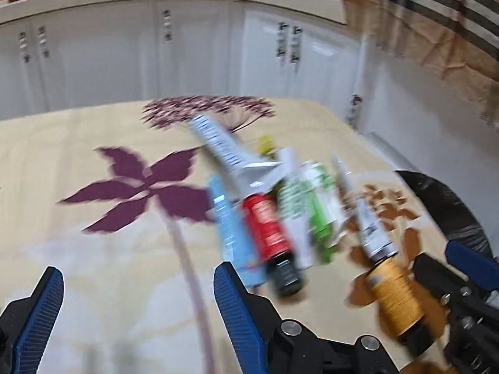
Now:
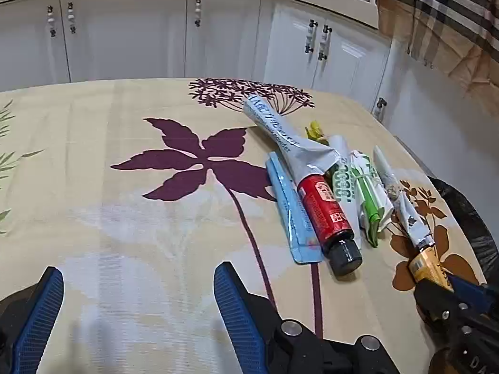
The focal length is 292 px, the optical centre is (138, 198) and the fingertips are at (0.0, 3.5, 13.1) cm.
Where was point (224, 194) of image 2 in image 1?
[161, 222]
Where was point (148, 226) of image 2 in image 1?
[88, 258]
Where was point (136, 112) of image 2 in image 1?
[89, 142]
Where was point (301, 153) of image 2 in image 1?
[243, 172]
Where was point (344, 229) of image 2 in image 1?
[283, 250]
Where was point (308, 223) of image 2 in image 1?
[248, 245]
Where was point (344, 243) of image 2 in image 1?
[282, 266]
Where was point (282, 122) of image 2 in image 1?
[230, 139]
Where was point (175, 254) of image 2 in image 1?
[110, 285]
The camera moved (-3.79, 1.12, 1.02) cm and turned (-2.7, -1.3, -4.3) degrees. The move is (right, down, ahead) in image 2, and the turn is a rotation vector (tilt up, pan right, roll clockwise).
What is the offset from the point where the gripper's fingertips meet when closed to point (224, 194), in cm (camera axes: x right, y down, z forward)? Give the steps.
Match in image 1: (161, 222)
Lens distortion: small
Without the rotation = (161, 222) rotated by (2.7, 1.3, 4.3) degrees = (166, 210)
Parallax in x = 166 - 224 = -58 px
Pixels from centre = 166 - 138 = 28 px
Depth = (focal length * move right - pixels from centre * move ahead) / parallax = (292 * (-3.79) - 28 * 1.02) / (-58) = (-1106.68 - 28.56) / (-58) = -1135.24 / (-58) = 19.6 cm
Right of the camera: about 6.0 cm
Down from the camera: about -0.2 cm
From the fingertips = (right, down, depth) - fingertips = (6.0, -0.2, 19.6) - (0.0, 3.5, 13.1) = (6.0, -3.7, 6.5) cm
Between the fingers? no
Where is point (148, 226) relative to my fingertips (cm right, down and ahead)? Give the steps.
Match in image 1: (88, 258)
Lens distortion: small
Without the rotation = (88, 258) rotated by (2.7, 1.3, 4.3) degrees = (91, 240)
Parallax in x = 91 - 148 = -57 px
Pixels from centre = 91 - 138 = -47 px
Depth = (focal length * move right - pixels from centre * move ahead) / parallax = (292 * (-3.79) - (-47) * 1.02) / (-57) = (-1106.68 - (-47.94)) / (-57) = -1058.74 / (-57) = 18.6 cm
Right of the camera = (x - centre x) * depth / focal length = (148 - 138) * 18.6 / 292 = 0.6 cm
Down from the camera = (y - centre y) * depth / focal length = (226 - 198) * 18.6 / 292 = 1.8 cm
From the fingertips = (right, down, depth) - fingertips = (0.6, 1.8, 18.6) - (0.0, 3.5, 13.1) = (0.6, -1.7, 5.5) cm
Between the fingers? no
